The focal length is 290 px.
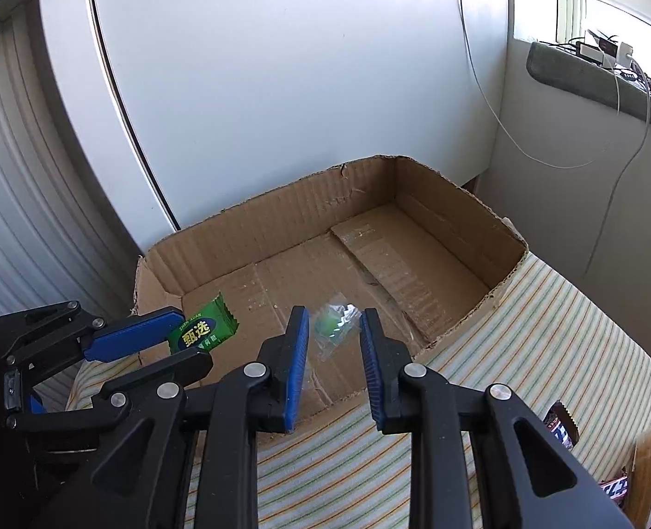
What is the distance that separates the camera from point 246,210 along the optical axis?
0.231m

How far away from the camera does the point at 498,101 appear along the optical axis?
427 mm

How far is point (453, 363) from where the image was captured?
18.2 cm

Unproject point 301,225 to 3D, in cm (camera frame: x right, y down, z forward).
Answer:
(-2.2, -3.6, 26.4)

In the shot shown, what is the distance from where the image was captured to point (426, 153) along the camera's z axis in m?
0.398

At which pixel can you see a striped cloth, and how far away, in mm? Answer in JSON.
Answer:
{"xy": [561, 350], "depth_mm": 165}

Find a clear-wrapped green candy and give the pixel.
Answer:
(335, 328)

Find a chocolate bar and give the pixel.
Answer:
(561, 428)

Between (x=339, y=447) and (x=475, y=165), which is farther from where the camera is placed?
(x=475, y=165)

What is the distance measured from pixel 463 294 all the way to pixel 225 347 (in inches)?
7.65

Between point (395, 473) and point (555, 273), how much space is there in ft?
0.751

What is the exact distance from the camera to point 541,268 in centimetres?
21.9

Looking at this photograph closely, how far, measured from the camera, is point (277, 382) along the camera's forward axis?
7.8cm

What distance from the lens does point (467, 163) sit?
491 millimetres

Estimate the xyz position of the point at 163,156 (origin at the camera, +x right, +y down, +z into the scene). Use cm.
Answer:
(-13.4, -8.6, 19.5)

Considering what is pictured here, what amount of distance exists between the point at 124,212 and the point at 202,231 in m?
0.074

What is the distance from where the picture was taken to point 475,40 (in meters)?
0.297

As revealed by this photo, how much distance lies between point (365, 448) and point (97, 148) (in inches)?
11.03

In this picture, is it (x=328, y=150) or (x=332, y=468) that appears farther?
(x=328, y=150)

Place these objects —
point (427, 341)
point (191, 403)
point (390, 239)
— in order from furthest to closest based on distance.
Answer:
point (390, 239) → point (427, 341) → point (191, 403)
